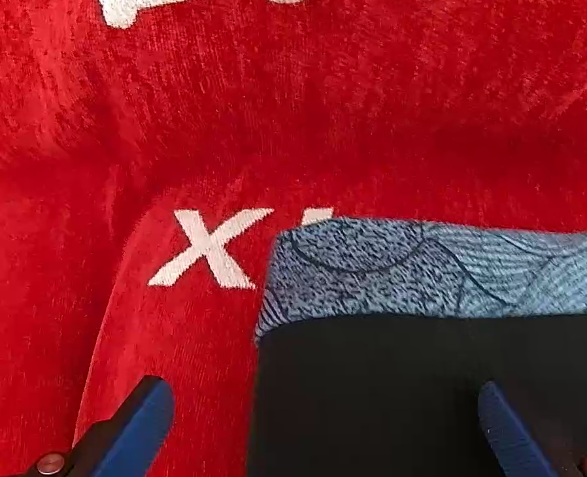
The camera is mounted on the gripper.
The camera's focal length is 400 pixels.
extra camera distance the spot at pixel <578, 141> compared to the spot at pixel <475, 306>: 2.5 in
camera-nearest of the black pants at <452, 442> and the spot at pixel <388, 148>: the black pants at <452, 442>
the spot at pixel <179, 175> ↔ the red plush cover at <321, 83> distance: 4.3 in
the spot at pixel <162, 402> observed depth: 4.1 in
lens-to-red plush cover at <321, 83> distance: 6.9 in
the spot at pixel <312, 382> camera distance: 4.5 in
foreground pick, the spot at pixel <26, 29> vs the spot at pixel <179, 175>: the spot at pixel <26, 29>
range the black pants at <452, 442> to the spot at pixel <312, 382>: 1.8 in
